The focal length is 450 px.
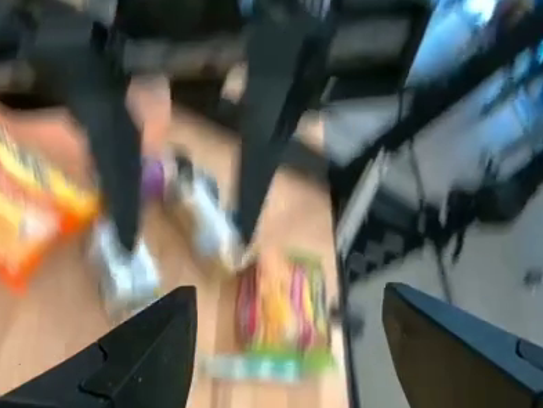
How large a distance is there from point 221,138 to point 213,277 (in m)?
0.222

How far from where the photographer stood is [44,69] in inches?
6.17

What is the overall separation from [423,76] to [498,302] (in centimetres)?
278.5

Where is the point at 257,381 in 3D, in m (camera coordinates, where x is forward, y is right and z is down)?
(0.454, -0.015, 0.182)

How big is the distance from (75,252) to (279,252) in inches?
10.32

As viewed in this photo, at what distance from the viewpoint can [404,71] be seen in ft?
0.627

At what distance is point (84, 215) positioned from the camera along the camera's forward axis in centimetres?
39.2

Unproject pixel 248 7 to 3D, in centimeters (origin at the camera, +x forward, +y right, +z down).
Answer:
(16.7, -0.9, -7.2)

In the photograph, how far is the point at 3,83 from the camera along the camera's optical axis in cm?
18.3

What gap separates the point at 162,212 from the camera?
490 millimetres

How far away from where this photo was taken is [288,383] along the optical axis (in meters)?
0.476

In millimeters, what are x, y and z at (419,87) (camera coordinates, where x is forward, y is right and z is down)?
(586, 187, -147)

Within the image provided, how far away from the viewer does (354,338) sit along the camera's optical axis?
58.6cm

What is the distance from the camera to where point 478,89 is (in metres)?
0.569

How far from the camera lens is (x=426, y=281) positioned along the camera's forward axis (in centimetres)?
251.1

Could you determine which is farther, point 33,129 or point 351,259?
point 351,259

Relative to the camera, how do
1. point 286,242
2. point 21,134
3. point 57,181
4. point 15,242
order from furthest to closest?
point 286,242 > point 21,134 > point 57,181 > point 15,242

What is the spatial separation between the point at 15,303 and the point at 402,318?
34.8 centimetres

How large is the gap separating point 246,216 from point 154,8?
85 mm

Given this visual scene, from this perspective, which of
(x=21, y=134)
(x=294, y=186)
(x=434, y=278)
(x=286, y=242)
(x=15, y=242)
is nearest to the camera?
(x=15, y=242)

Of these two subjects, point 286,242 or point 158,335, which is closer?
point 158,335

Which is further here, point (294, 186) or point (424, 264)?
point (424, 264)

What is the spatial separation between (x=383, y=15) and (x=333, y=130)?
59.5cm
